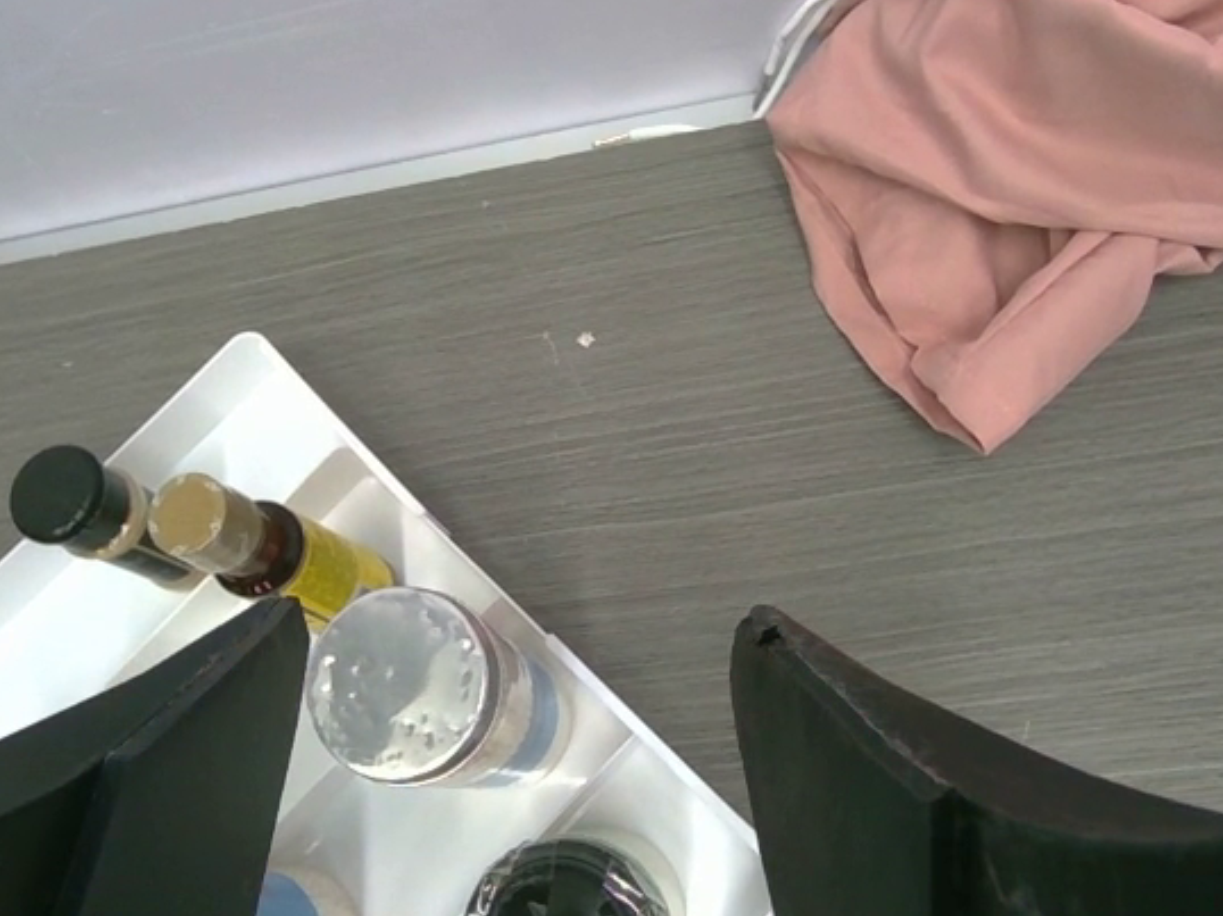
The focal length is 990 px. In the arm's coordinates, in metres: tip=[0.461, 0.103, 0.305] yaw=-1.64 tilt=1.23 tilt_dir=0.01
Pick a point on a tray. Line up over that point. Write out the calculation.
Tray: pixel (62, 623)
Going straight down, the gripper lands at: (661, 774)
Offset right in the image ≈ -0.291 m
Offset up in the image ≈ 0.077 m
Image right, in the arm's axes = (cos(yaw), sin(yaw)) = (cos(-1.64), sin(-1.64)) = (-0.069, -0.998)
Image up, in the arm's axes = (-sin(yaw), cos(yaw)) = (0.998, -0.069)
Move = offset right · image right + offset up · image up = -0.291 · (-0.069, -0.998) + 0.077 · (0.998, -0.069) = (0.097, 0.285) m
Target = tip + move = (0.461, 0.103) + (0.097, 0.285) = (0.558, 0.388) m
Distance to move = √(0.097² + 0.285²) = 0.301 m
Lined up before moving (within 0.02 m)? 0.301 ≥ 0.02, so no
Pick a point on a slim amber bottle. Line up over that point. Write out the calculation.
Slim amber bottle: pixel (237, 537)
Going straight down, the gripper lands at: (661, 774)
Offset right in the image ≈ -0.123 m
Offset up in the image ≈ 0.067 m
Image right, in the arm's axes = (cos(yaw), sin(yaw)) = (cos(-1.64), sin(-1.64)) = (-0.069, -0.998)
Image up, in the arm's axes = (-sin(yaw), cos(yaw)) = (0.998, -0.069)
Move = offset right · image right + offset up · image up = -0.123 · (-0.069, -0.998) + 0.067 · (0.998, -0.069) = (0.075, 0.118) m
Target = tip + move = (0.461, 0.103) + (0.075, 0.118) = (0.536, 0.221) m
Distance to move = √(0.075² + 0.118²) = 0.140 m
Lined up before moving (within 0.02 m)? 0.140 ≥ 0.02, so no
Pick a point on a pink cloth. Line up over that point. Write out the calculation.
Pink cloth: pixel (1074, 119)
Going straight down, the gripper lands at: (661, 774)
Offset right in the image ≈ 0.175 m
Offset up in the image ≈ 0.231 m
Image right, in the arm's axes = (cos(yaw), sin(yaw)) = (cos(-1.64), sin(-1.64)) = (-0.069, -0.998)
Image up, in the arm's axes = (-sin(yaw), cos(yaw)) = (0.998, -0.069)
Move = offset right · image right + offset up · image up = 0.175 · (-0.069, -0.998) + 0.231 · (0.998, -0.069) = (0.218, -0.191) m
Target = tip + move = (0.461, 0.103) + (0.218, -0.191) = (0.679, -0.088) m
Distance to move = √(0.218² + (-0.191)²) = 0.290 m
Lined up before moving (within 0.02 m)? 0.290 ≥ 0.02, so no
